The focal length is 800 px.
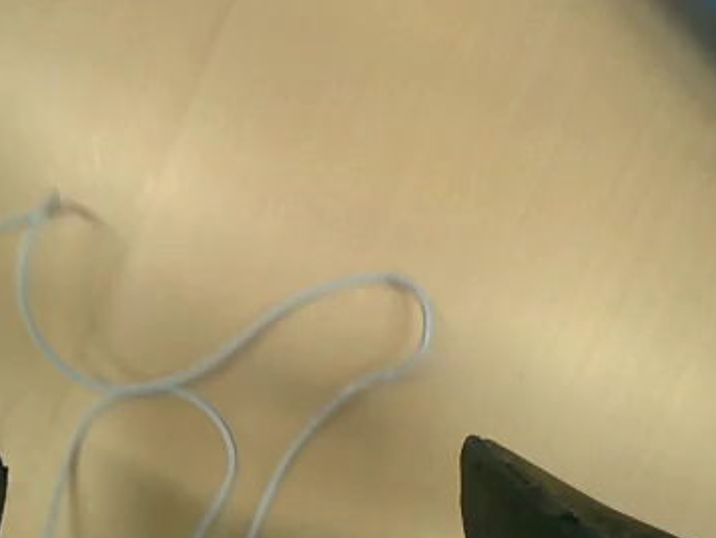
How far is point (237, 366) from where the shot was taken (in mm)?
199

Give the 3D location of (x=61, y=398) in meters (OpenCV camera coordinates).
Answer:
(-0.076, 0.033, 0.195)

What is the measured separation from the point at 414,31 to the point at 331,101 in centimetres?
2.7

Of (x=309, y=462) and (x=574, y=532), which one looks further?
(x=309, y=462)

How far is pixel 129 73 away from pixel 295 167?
0.049 m

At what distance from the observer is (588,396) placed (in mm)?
204

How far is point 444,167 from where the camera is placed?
0.206 metres

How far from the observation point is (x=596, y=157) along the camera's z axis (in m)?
0.208

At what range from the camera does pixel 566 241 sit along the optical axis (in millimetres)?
206

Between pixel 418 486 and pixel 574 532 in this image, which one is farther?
pixel 418 486

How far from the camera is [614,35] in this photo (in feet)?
0.691

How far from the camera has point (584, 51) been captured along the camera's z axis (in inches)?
8.26

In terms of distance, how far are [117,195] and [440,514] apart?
0.115m

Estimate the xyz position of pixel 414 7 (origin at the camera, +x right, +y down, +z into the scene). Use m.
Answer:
(0.013, -0.064, 0.208)

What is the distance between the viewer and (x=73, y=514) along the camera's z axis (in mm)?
193

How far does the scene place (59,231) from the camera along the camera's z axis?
19.8 centimetres

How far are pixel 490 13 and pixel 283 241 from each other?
0.249ft

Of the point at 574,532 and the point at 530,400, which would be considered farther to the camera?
the point at 530,400

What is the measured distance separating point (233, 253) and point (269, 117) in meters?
0.035

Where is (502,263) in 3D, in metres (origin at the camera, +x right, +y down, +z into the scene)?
(0.035, -0.001, 0.205)

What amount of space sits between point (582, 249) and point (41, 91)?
0.468 feet
